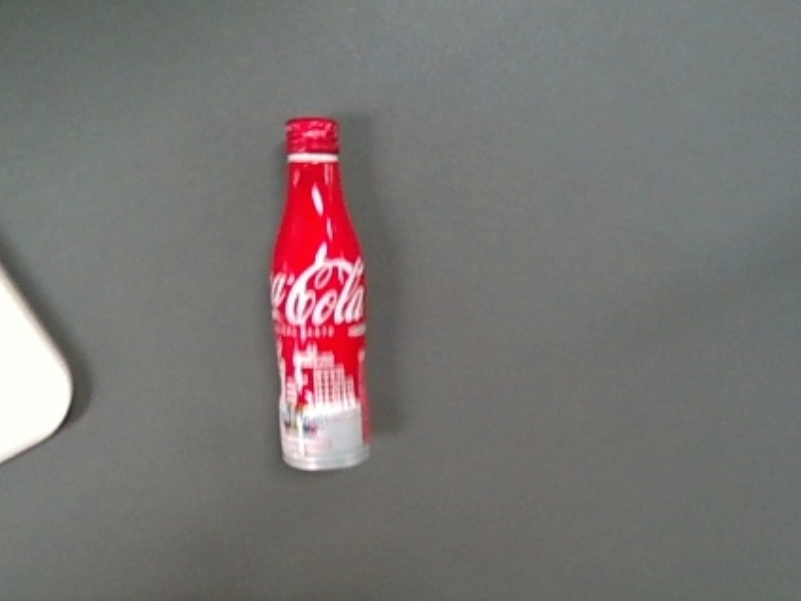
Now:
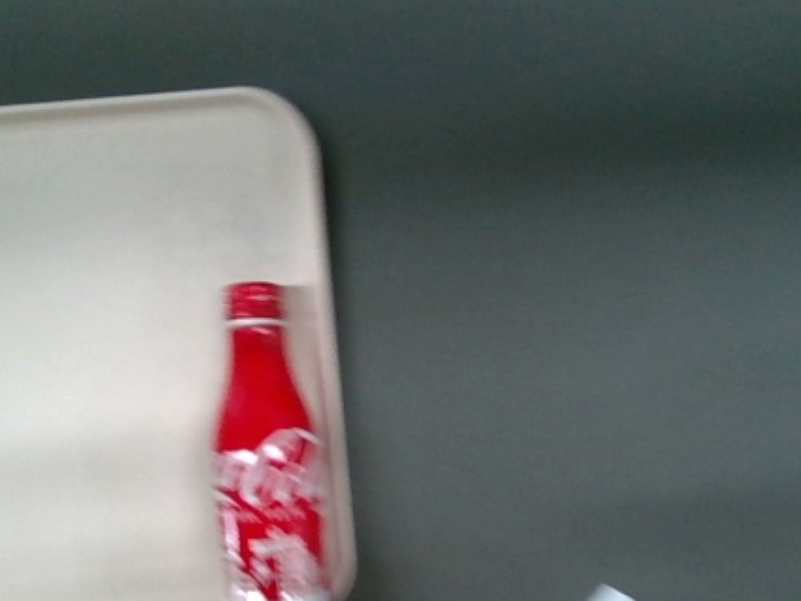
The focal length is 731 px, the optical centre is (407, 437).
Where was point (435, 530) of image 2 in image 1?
[122, 313]
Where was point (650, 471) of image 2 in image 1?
[276, 175]
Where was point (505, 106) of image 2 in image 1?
out of view
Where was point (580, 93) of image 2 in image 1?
out of view
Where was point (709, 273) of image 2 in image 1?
out of view
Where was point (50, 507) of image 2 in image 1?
out of view
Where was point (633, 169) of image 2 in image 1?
out of view
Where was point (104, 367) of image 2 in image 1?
out of view
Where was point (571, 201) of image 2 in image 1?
out of view
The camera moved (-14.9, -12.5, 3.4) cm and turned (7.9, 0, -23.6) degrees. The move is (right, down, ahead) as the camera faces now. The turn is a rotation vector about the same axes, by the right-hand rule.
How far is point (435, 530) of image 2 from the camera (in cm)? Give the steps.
Same point in image 1: (122, 313)
Lens distortion: small
Corrected for the turn = (122, 313) rotated by (-7.9, 0, 23.6) degrees = (180, 311)
Parallax in x = 180 - 435 = -255 px
Pixels from centre = 180 - 407 = -227 px
Depth = (focal length * move right - pixels from centre * move ahead) / parallax = (731 * (-14.9) - (-227) * 3.4) / (-255) = (-10891.9 - (-771.8)) / (-255) = -10120.1 / (-255) = 39.7 cm
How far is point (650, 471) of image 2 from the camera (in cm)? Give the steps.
Same point in image 1: (276, 175)
Lens distortion: small
Corrected for the turn = (276, 175) rotated by (-7.9, 0, 23.6) degrees = (373, 253)
Parallax in x = 373 - 650 = -277 px
Pixels from centre = 373 - 407 = -34 px
Depth = (focal length * move right - pixels from centre * move ahead) / parallax = (731 * (-14.9) - (-34) * 3.4) / (-277) = (-10891.9 - (-115.6)) / (-277) = -10776.3 / (-277) = 38.9 cm
